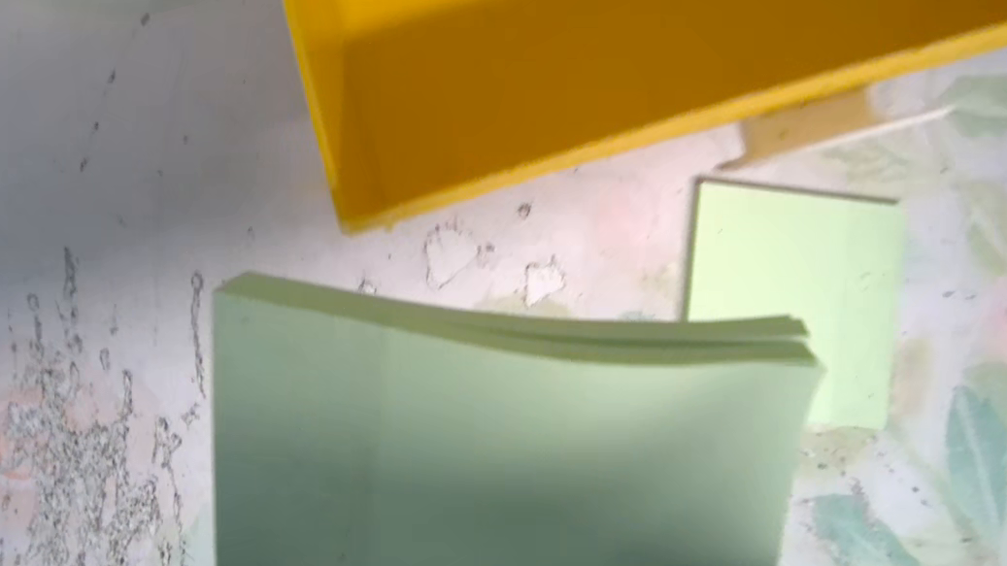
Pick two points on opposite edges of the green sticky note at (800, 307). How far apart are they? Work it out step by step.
Real size: about 7.9 cm
Endpoints: (687, 295), (897, 318)
Size in pixels = sqrt((897 - 687)^2 + (318 - 295)^2) = 211 px
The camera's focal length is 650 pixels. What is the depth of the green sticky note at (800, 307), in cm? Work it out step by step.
Depth = focal length * real size / size in pixels = 650 * 7.9 / 211 = 24.3 cm
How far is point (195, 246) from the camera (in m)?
0.231
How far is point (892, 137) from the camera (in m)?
0.240
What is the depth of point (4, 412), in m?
0.228
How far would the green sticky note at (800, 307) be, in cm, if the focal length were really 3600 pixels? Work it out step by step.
Depth = focal length * real size / size in pixels = 3600 * 7.9 / 211 = 134.8 cm
